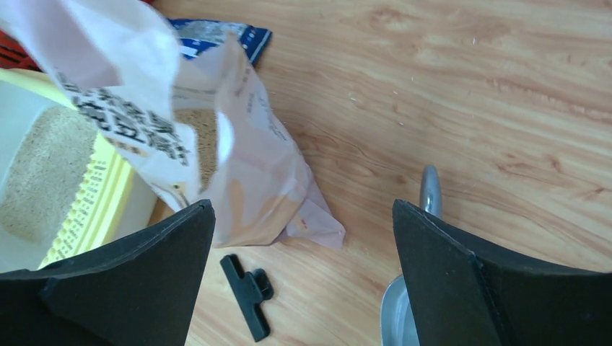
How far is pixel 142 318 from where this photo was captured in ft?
0.28

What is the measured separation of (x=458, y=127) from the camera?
1.073 ft

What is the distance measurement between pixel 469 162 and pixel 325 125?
16.3 centimetres

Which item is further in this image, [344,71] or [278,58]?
[278,58]

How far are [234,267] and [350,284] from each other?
0.14m

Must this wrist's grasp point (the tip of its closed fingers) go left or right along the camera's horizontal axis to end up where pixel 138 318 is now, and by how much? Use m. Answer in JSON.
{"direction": "left", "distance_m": 0.038}

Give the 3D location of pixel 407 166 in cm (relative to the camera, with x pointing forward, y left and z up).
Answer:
(33.5, -11.3, 0.5)

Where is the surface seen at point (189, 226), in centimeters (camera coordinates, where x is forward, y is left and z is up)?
(11.8, 4.3, -2.1)

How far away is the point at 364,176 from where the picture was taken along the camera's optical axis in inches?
13.65

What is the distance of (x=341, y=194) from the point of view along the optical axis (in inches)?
13.80

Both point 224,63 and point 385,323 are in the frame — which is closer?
point 224,63

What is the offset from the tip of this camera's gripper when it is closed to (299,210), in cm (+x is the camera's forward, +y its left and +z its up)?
(16.9, -0.2, -2.3)

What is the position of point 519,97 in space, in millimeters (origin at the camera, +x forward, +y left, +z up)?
(315, -222, 76)

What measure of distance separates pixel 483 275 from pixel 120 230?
0.39 metres

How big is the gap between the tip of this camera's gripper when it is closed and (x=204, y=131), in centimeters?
7.6

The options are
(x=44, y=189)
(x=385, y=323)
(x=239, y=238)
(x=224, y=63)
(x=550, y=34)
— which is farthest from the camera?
(x=44, y=189)

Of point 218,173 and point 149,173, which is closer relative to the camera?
point 218,173

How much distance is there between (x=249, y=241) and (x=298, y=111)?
0.18 m

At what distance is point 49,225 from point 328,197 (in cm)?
44.8

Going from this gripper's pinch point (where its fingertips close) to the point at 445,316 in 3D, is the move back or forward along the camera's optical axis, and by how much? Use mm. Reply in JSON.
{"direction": "back", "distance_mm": 57}

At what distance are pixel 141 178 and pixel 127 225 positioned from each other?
0.210 ft

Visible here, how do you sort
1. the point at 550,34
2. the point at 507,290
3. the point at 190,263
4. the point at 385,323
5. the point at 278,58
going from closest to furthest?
the point at 507,290 < the point at 190,263 < the point at 385,323 < the point at 550,34 < the point at 278,58

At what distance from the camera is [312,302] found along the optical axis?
13.14 inches

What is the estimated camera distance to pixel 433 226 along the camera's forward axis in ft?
0.34

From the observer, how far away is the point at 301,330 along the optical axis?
33.1 cm

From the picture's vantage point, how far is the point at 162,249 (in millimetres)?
96

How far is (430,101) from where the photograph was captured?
342mm
